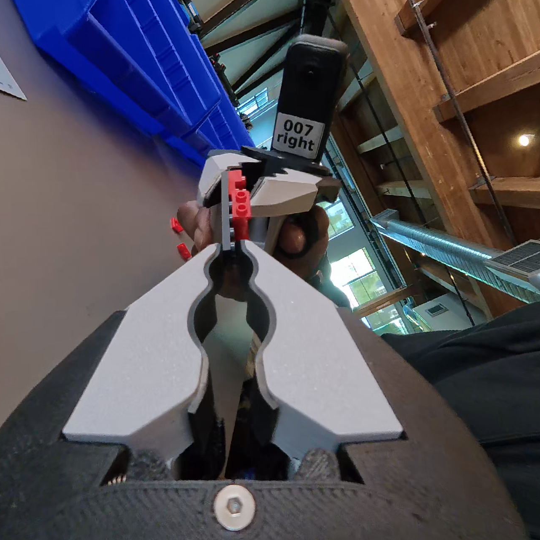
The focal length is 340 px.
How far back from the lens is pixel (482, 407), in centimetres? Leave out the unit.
25.1
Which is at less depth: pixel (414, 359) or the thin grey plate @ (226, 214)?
thin grey plate @ (226, 214)
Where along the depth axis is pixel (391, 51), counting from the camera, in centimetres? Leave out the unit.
462.2
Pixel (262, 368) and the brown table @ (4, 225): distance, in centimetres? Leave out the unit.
14.4
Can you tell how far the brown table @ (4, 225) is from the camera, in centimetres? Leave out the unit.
14.3
